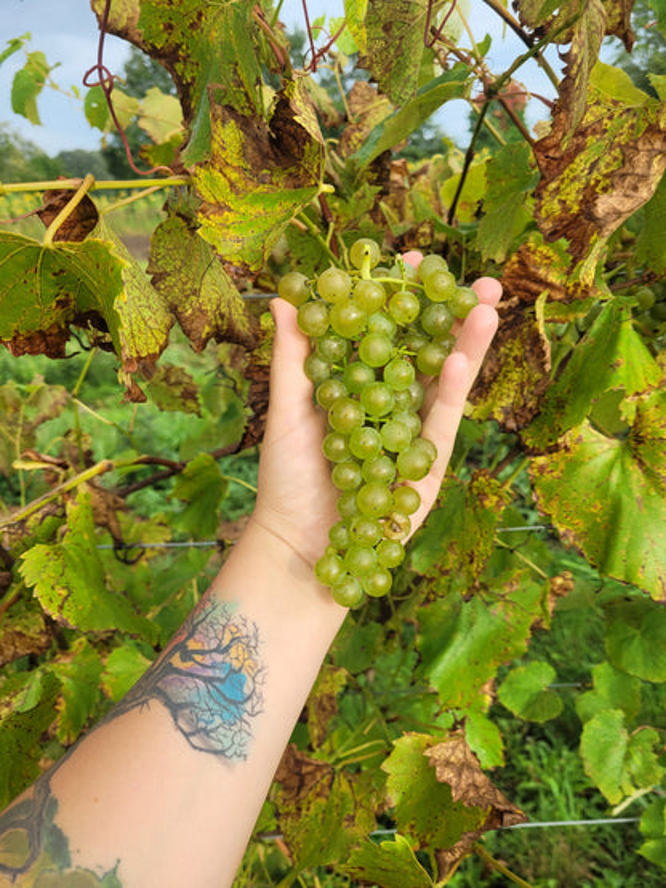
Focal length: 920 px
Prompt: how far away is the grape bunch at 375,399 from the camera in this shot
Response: roughly 43 cm

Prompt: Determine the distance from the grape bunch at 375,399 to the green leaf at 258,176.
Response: roughly 11 cm

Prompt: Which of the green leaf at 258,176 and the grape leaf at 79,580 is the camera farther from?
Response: the grape leaf

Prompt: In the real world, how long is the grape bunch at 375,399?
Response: roughly 17 cm

